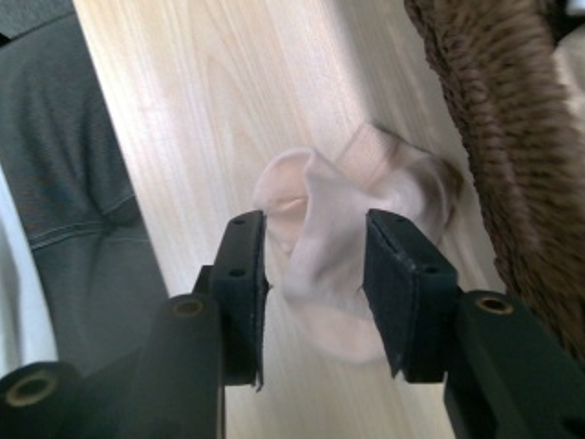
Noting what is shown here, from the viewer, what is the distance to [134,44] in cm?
22.2

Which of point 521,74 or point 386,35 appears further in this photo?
point 386,35

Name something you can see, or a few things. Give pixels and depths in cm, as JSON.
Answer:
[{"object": "sock", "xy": [324, 247], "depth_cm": 17.7}]

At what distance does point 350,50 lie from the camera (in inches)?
7.75

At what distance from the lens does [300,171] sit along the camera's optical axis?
7.81 inches

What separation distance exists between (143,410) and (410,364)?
54 mm

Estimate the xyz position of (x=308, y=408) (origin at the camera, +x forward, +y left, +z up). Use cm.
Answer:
(21.7, -0.8, -10.4)

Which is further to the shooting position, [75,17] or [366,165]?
[75,17]

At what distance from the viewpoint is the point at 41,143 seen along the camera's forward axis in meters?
0.327

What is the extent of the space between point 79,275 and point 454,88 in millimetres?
328

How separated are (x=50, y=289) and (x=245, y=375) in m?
0.329

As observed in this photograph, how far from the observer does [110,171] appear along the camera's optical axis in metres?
0.355

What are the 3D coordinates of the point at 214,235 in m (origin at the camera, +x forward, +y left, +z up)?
(0.220, 0.043, -0.009)

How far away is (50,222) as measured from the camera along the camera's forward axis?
337 mm

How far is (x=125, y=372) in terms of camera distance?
64mm

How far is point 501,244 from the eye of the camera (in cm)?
17.3

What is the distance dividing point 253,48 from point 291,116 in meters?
0.041

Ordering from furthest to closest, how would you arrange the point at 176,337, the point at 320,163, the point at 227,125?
the point at 227,125, the point at 320,163, the point at 176,337
